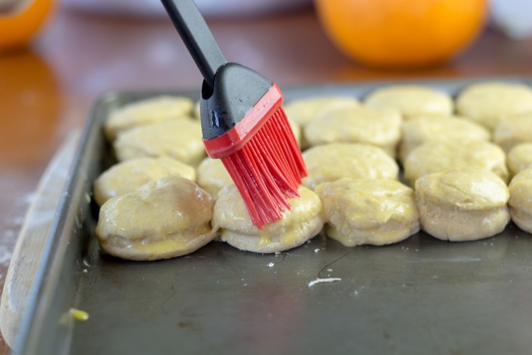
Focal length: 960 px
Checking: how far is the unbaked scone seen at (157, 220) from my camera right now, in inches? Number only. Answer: 16.4
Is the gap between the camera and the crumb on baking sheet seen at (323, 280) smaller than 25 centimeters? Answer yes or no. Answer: No.
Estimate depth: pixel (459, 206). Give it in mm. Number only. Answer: 419
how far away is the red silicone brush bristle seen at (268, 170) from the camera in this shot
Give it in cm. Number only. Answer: 41.2
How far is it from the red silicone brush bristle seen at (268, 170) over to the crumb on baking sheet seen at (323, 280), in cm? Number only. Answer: 5.3
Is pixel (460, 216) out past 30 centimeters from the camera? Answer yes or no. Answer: Yes.
